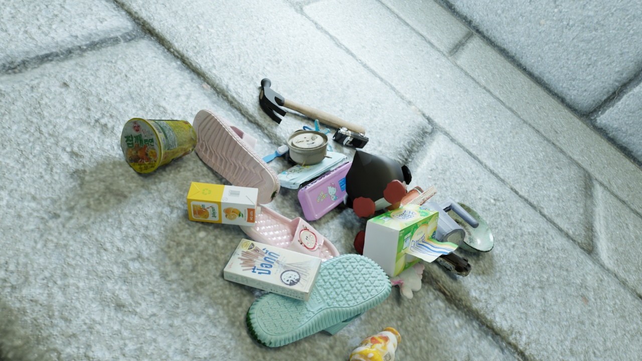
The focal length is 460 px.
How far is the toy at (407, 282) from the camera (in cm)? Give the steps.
Endpoints: (391, 284), (424, 266)
True size ≈ 7.9 cm
Apparent size = √((424 − 391)² + (284 − 266)²) = 38 px
Distance = focal length × true size ÷ apparent size = 460 × 7.9 ÷ 38 = 95.6 cm
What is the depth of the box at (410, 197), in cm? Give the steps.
Endpoints: (390, 210), (432, 186)
True size ≈ 12.4 cm
Apparent size = √((432 − 390)² + (210 − 186)²) = 48 px
Distance = focal length × true size ÷ apparent size = 460 × 12.4 ÷ 48 = 118.8 cm
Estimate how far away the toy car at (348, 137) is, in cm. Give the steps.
Endpoints: (335, 133), (366, 144)
True size ≈ 8.6 cm
Apparent size = √((366 − 335)² + (144 − 133)²) = 33 px
Distance = focal length × true size ÷ apparent size = 460 × 8.6 ÷ 33 = 119.9 cm
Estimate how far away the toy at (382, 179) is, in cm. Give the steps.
Endpoints: (346, 179), (411, 179)
True size ≈ 15.0 cm
Apparent size = 411 − 346 = 65 px
Distance = focal length × true size ÷ apparent size = 460 × 15.0 ÷ 65 = 106.2 cm
